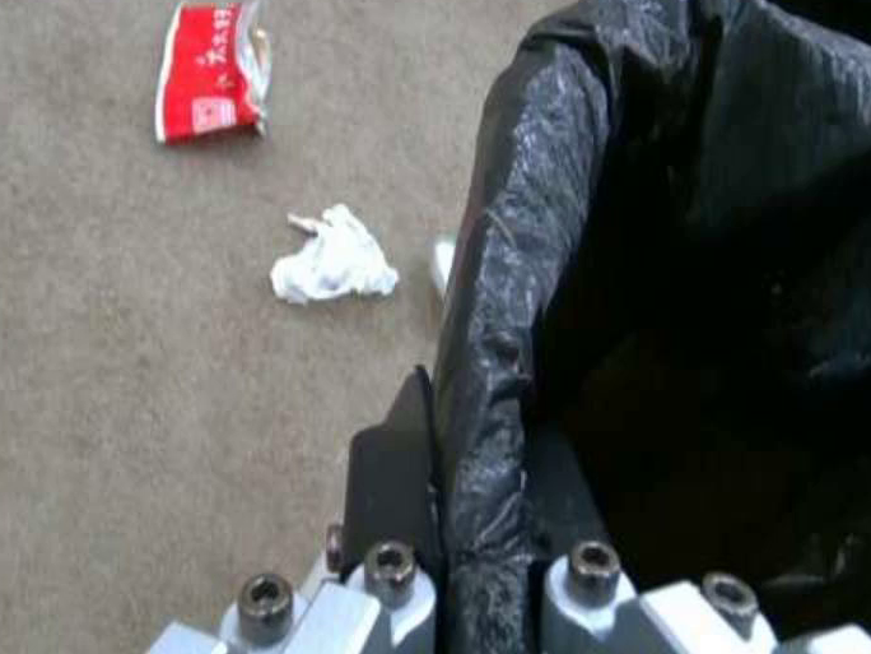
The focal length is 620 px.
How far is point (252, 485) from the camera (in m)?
0.446
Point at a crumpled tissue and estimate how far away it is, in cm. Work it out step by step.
Location: (334, 258)
Opposite edges: (277, 259), (380, 247)
Size in the image = √((380 - 277)² + (259 - 247)²) = 104 px
Real size ≈ 9.5 cm
Distance = focal length · real size / size in the image = 620 · 9.5 / 104 = 56.6 cm
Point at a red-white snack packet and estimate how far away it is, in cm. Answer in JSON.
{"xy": [210, 72], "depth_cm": 57.6}
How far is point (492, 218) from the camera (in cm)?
10.2
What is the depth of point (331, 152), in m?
0.636
